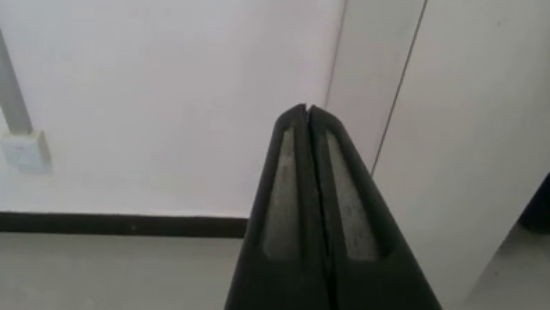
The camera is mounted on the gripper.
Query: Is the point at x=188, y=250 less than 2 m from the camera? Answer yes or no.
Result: yes
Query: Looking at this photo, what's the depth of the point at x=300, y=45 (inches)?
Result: 27.8 in
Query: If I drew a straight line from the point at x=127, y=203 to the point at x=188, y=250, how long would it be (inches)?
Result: 6.4 in
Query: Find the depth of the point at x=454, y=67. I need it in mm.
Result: 443 mm
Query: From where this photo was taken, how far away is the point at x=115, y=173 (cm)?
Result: 85.5 cm
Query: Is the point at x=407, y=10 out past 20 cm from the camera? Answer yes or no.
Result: yes
